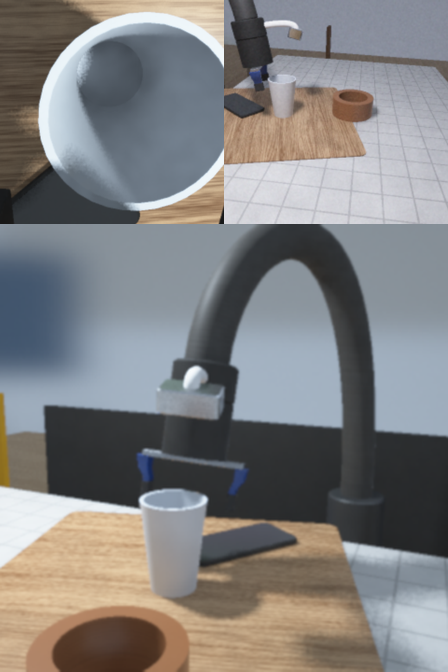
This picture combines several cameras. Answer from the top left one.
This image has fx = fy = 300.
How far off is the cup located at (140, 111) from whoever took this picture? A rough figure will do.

17 cm

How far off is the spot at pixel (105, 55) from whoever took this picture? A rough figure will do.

18 cm

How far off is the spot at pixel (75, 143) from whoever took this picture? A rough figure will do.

12 cm

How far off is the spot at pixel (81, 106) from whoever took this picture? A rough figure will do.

17 cm

